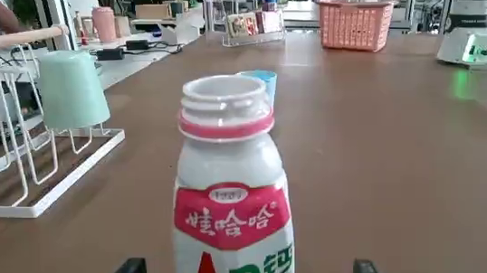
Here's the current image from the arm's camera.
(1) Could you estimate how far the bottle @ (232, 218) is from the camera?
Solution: 0.141 metres.
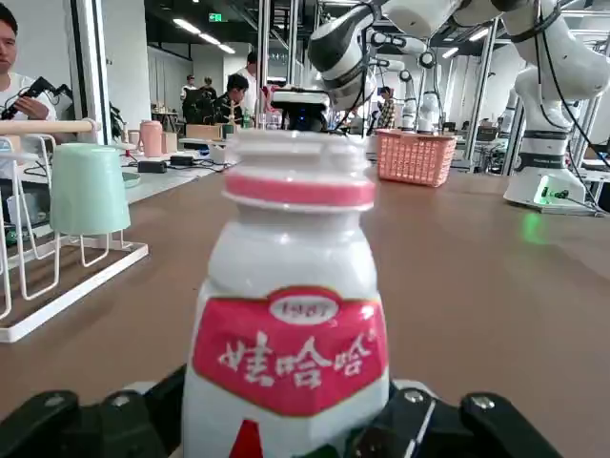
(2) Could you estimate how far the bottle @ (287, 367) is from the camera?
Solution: 0.083 metres.
